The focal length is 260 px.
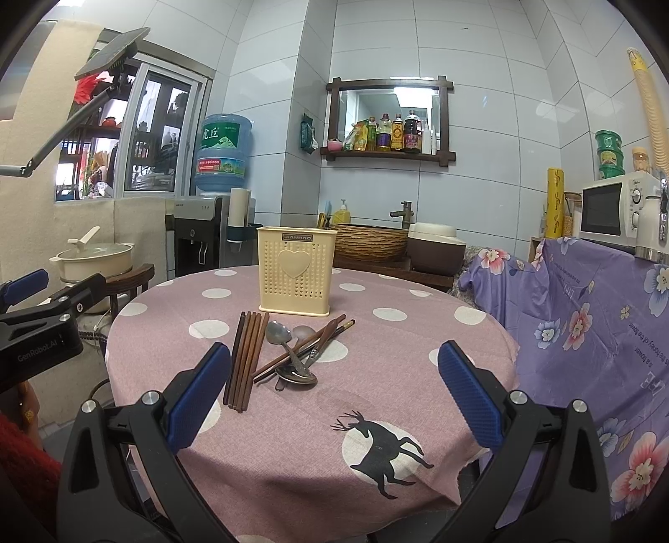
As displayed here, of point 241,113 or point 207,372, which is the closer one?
point 207,372

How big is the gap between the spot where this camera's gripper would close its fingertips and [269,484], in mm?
134

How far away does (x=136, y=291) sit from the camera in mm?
577

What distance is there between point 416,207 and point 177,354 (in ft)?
4.404

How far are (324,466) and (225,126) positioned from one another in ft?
4.151

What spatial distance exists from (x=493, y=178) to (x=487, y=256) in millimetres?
617

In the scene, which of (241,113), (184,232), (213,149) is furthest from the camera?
(241,113)

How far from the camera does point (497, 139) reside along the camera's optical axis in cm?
109.3

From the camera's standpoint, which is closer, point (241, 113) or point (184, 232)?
point (184, 232)

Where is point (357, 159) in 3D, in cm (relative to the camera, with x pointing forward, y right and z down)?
(142.2, 14.5, -65.5)

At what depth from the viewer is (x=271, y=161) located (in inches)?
46.24

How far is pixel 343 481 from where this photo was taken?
0.484ft

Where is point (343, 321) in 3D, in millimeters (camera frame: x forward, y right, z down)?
(459, 19, 93)

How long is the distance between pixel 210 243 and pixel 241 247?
0.184 m

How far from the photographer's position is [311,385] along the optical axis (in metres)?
0.267

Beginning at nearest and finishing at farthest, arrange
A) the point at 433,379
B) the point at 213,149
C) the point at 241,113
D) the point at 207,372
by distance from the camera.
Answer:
1. the point at 207,372
2. the point at 433,379
3. the point at 213,149
4. the point at 241,113

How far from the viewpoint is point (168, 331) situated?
34.4cm

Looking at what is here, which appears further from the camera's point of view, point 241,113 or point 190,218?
point 241,113

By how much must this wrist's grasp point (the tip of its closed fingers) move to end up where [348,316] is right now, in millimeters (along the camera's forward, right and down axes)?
(354, 27, 52)

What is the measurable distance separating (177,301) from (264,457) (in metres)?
0.422

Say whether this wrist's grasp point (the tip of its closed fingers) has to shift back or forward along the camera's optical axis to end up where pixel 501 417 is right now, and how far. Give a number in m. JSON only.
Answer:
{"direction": "back", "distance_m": 0.073}

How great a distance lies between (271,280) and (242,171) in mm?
910

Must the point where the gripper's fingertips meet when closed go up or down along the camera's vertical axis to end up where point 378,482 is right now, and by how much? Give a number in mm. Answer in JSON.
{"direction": "down", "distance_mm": 130}

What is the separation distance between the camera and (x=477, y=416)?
6.8cm

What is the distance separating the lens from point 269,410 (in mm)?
221

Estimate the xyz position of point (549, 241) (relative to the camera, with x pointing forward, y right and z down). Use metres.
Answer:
(0.894, 1.025, -0.136)

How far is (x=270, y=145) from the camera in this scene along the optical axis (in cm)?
116.0
